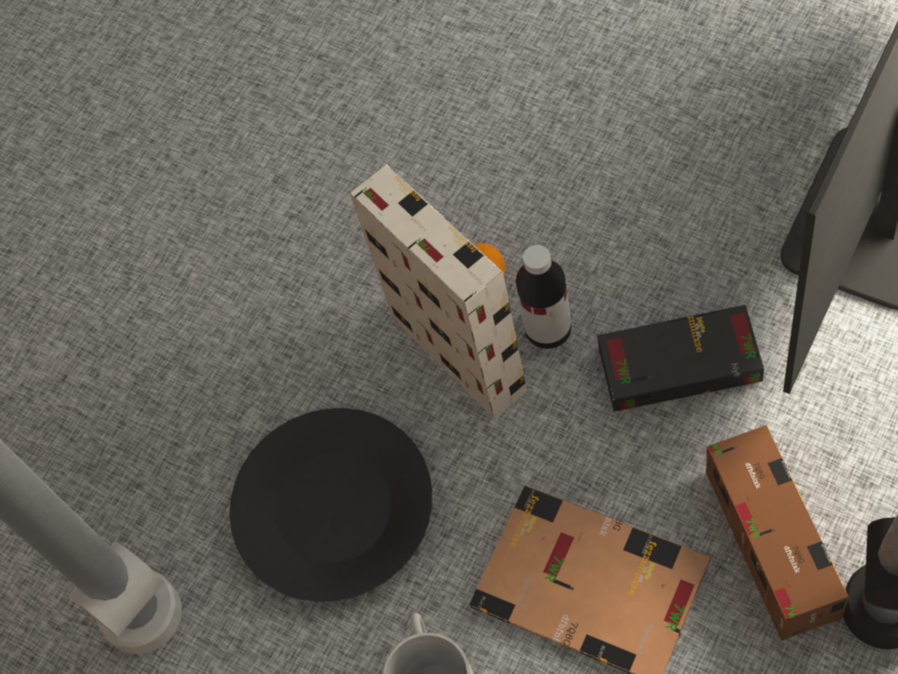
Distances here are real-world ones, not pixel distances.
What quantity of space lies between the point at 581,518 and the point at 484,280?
1.068 ft

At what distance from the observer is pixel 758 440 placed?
66.77 inches

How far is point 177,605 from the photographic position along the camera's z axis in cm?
175.5

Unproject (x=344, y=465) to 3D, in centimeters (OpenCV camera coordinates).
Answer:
(-12.1, 14.9, 182.4)

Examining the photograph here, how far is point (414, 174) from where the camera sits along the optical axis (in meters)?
2.00

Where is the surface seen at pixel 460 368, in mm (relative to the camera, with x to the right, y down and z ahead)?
(13, 36, 1794)

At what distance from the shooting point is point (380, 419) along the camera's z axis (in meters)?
1.83

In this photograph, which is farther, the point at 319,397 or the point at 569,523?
the point at 319,397

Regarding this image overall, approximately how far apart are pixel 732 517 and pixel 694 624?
4.81 inches

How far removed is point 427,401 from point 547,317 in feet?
0.58

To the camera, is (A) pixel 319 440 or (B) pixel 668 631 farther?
(A) pixel 319 440

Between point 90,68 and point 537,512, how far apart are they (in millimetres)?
902

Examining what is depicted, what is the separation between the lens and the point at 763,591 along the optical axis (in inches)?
65.76

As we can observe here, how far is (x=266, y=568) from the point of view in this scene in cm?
176.6

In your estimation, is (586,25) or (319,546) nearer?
(319,546)

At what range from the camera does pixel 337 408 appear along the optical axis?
6.038ft

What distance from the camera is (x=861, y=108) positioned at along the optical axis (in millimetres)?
1417

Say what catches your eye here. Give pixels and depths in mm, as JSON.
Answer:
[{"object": "plate", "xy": [331, 505], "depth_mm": 1803}, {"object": "book", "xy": [590, 583], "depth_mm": 1714}]
